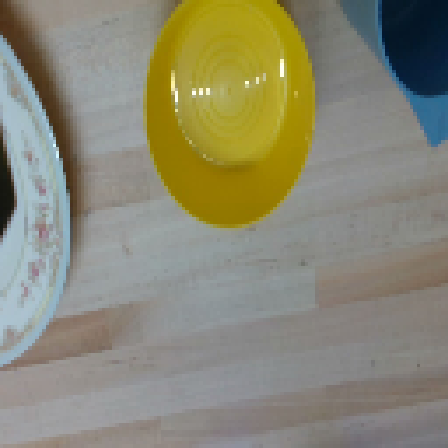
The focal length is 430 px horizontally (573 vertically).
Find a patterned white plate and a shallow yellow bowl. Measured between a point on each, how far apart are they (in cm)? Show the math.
Patterned white plate: at (36, 246), depth ≈ 36.7 cm
Shallow yellow bowl: at (232, 106), depth ≈ 33.0 cm
Gap across the image ≈ 18.3 cm
Depth gap = 36.7 − 33.0 = 3.7 cm
Straight-line distance = √(gap across the image² + depth gap²) = √(18.3² + 3.7²) = 18.7 cm
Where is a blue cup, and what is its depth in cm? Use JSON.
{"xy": [425, 29], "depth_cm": 28.8}
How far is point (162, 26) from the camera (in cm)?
31.1
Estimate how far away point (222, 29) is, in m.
0.310
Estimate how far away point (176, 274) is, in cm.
38.8
